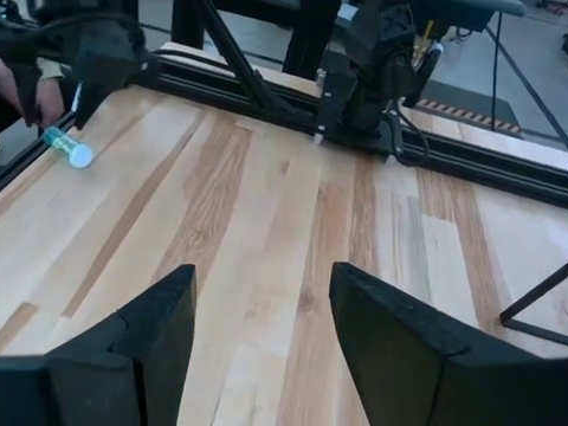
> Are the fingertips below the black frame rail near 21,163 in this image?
yes
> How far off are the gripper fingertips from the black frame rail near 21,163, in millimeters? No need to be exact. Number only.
406
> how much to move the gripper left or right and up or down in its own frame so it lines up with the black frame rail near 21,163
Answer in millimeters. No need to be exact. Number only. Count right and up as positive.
-244, -41
